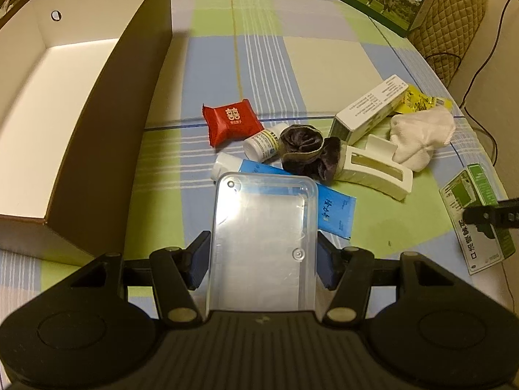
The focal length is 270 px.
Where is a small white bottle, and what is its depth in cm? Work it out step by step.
Pixel: (260, 147)
Endpoints: (262, 130), (275, 155)
Size in pixels = √((275 − 262)² + (155 − 130)²) = 28 px
Physical size ≈ 2.6 cm
Depth = focal length × physical size / size in pixels = 270 × 2.6 / 28 = 25.1 cm
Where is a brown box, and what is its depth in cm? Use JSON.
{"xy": [69, 68], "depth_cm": 30.6}
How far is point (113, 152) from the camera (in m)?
0.18
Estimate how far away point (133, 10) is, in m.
0.31
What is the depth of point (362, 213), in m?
0.26
